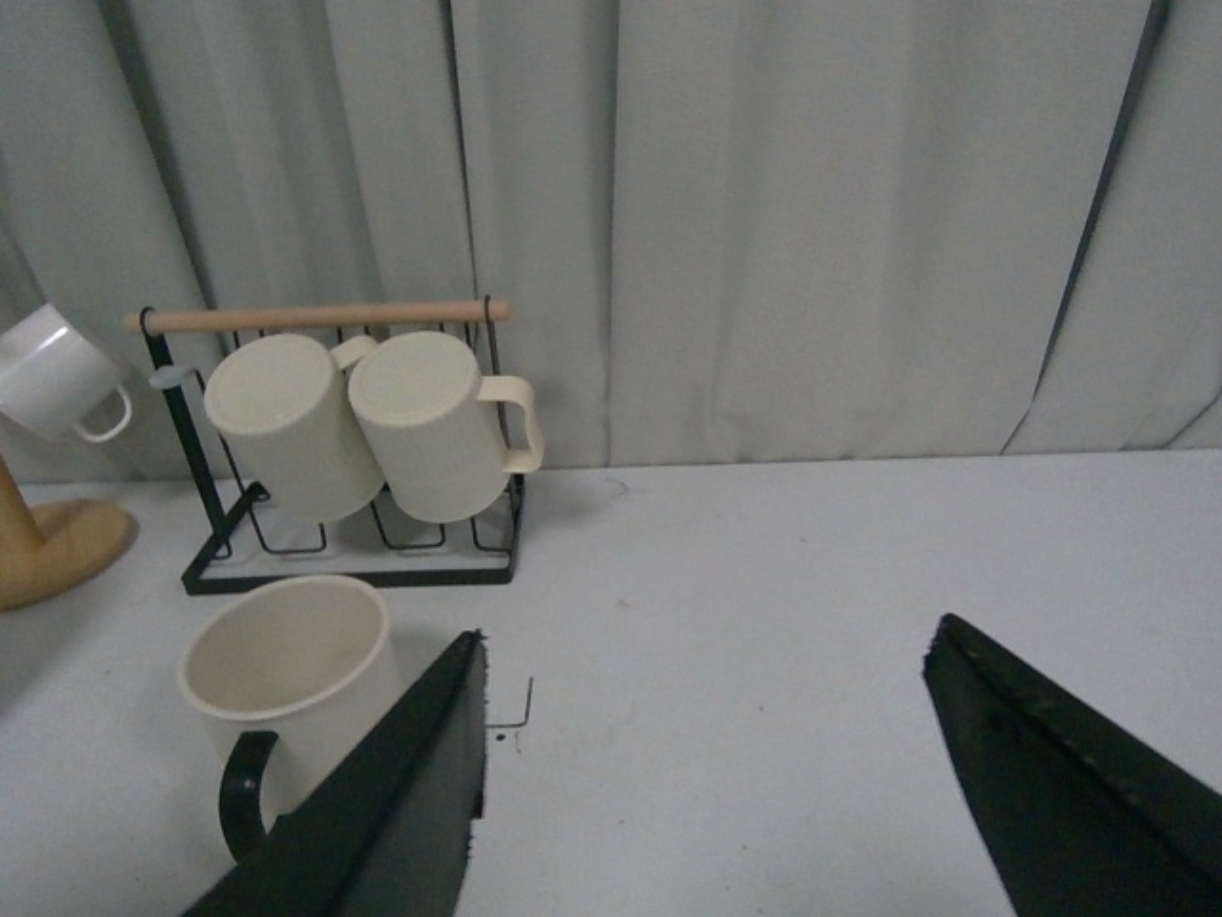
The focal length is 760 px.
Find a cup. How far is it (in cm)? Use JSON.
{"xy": [422, 400], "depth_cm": 42.2}
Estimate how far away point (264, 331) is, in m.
0.511
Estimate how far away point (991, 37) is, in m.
0.455
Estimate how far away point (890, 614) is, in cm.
48.7
